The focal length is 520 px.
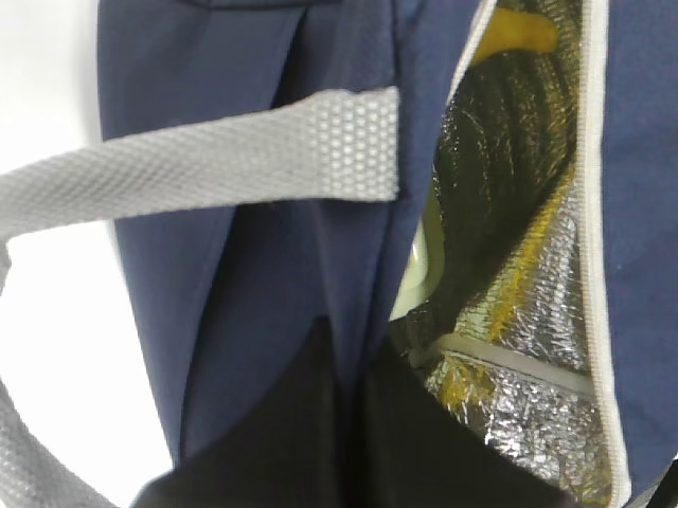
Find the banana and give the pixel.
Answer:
(519, 32)

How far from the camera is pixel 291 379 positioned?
88 millimetres

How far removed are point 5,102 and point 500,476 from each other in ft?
0.86

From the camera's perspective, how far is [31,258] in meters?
0.25

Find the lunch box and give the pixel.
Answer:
[423,266]

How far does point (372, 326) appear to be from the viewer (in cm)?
10.4

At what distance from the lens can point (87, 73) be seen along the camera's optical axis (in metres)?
0.25

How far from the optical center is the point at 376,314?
104mm

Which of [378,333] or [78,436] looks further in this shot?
[78,436]

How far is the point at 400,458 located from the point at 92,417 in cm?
25.1

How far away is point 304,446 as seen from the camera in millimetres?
68

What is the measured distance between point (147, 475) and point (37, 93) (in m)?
0.20

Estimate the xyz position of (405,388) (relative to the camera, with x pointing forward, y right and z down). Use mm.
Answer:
(87, 11, 25)

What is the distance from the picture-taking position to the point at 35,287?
0.25 meters

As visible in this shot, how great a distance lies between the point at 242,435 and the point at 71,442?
24.4 centimetres

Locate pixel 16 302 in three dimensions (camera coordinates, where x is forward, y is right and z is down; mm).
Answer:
(252, -154, 31)

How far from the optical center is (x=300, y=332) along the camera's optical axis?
140mm

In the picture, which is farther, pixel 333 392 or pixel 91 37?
pixel 91 37

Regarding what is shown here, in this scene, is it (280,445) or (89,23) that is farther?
(89,23)
